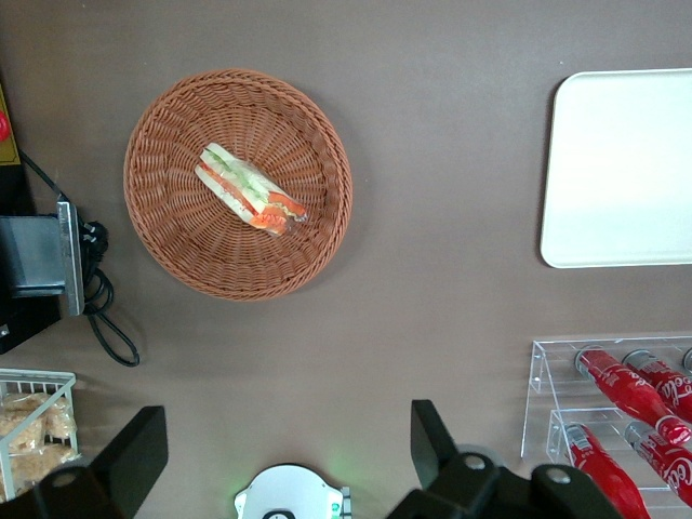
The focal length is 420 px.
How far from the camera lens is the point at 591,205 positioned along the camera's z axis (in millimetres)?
594

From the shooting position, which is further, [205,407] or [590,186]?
[205,407]

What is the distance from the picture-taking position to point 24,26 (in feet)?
1.744

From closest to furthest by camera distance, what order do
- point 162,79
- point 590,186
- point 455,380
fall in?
point 162,79, point 590,186, point 455,380

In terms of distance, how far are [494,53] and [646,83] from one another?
205mm

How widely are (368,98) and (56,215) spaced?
441 millimetres

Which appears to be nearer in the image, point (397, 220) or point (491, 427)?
point (397, 220)

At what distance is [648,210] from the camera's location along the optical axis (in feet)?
1.956

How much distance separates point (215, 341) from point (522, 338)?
18.95 inches

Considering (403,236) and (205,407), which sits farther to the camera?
(205,407)

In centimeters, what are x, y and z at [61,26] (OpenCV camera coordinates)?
(-36.5, -30.3, 53.1)

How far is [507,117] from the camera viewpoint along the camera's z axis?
22.13 inches

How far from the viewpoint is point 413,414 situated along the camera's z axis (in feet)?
0.480

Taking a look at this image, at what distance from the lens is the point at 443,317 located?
645 mm

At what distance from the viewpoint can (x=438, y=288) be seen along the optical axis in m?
0.632

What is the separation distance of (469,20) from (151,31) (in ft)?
1.330

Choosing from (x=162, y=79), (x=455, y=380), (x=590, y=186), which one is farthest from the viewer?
(x=455, y=380)

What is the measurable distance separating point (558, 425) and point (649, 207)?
13.74 inches

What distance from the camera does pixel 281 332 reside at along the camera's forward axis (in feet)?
2.138

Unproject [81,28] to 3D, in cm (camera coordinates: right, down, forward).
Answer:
(-34.1, -30.1, 53.2)

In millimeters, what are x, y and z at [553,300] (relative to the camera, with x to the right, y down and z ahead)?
(311, 53, 638)

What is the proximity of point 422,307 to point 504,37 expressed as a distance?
38.3 centimetres

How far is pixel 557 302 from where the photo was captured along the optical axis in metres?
0.638
